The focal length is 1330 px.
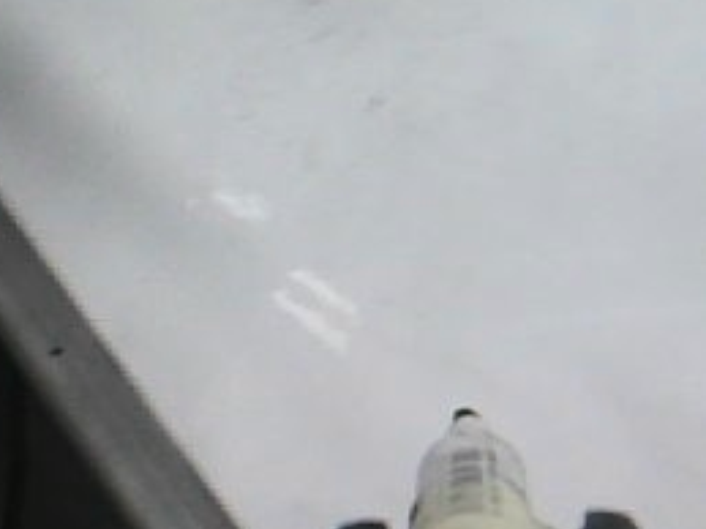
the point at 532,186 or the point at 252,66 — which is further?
the point at 252,66

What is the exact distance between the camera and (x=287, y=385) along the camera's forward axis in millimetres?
327

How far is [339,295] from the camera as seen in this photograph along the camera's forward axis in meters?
0.327

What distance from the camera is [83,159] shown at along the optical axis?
0.374 m

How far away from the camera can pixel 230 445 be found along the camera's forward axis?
32.9 cm

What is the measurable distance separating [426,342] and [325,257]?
3.6 centimetres

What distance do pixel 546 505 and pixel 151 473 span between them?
0.100 meters

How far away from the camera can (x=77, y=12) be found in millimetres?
390

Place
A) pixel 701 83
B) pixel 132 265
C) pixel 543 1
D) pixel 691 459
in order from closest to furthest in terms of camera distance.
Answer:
pixel 691 459 < pixel 701 83 < pixel 543 1 < pixel 132 265

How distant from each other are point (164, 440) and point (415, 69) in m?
0.111

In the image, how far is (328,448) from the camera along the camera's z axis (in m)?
0.317

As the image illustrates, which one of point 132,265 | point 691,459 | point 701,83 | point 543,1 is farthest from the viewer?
point 132,265

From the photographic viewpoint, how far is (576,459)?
0.291 metres

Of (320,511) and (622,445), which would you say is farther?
(320,511)

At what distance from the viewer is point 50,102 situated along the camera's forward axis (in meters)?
0.385

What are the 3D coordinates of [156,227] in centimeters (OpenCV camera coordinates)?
(-5.1, -1.0, 35.6)

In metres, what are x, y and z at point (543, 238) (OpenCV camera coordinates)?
(0.044, -0.006, 0.308)

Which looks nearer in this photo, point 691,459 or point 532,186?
point 691,459

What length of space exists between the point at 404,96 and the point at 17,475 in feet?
1.109

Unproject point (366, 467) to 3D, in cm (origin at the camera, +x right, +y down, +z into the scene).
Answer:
(0.3, 4.7, 31.2)

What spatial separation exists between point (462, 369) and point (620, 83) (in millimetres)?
77

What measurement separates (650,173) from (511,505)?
6.53 inches

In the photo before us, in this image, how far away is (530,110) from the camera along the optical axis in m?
0.319
